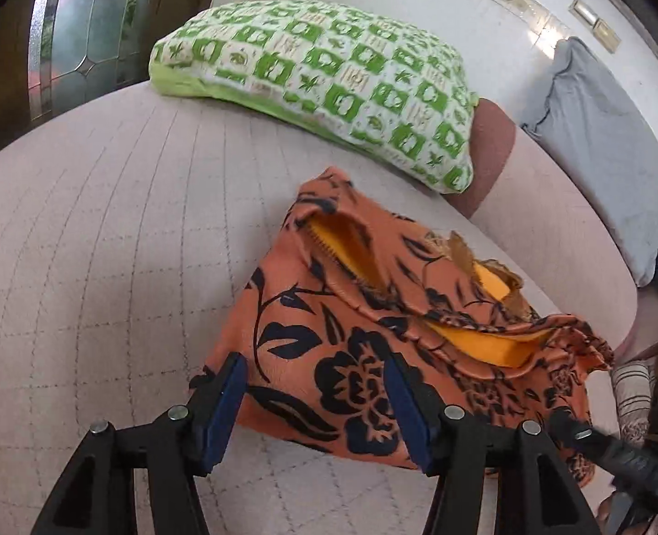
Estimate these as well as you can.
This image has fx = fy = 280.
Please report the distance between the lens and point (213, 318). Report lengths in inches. 6.0 inches
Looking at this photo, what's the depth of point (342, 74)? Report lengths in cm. 29.2 centimetres
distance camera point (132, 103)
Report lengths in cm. 27.6 centimetres
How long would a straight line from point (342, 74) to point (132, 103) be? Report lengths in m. 0.293 metres
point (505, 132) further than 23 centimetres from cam yes
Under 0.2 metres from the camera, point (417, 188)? no
